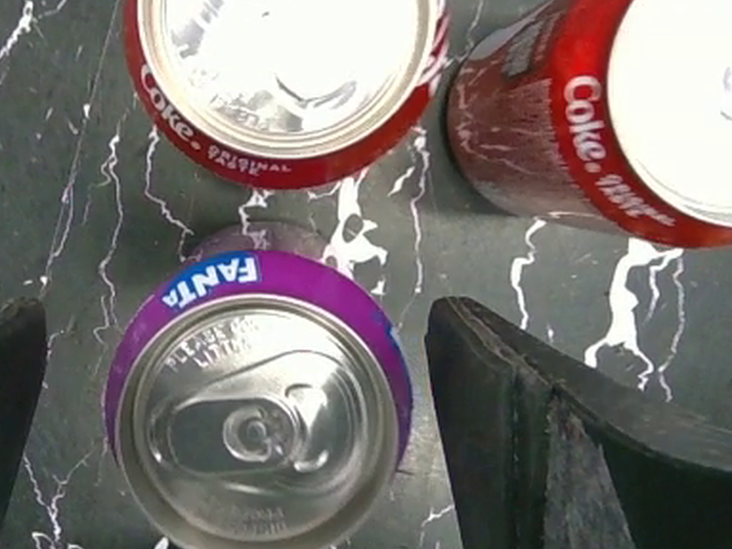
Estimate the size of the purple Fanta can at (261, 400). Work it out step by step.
Real size ≈ 6.0 cm
Edges: (143, 507), (374, 300)
Size in pixels = √((374 - 143)² + (507 - 300)²) = 310 px
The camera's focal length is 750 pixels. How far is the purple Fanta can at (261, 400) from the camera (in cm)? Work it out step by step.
Depth = focal length · real size / size in pixels = 750 · 6.0 / 310 = 14.5 cm
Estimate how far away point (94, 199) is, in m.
0.25
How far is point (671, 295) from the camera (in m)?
0.26
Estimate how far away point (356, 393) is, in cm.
14.2
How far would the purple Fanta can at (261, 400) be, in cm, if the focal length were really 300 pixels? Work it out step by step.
Depth = focal length · real size / size in pixels = 300 · 6.0 / 310 = 5.8 cm
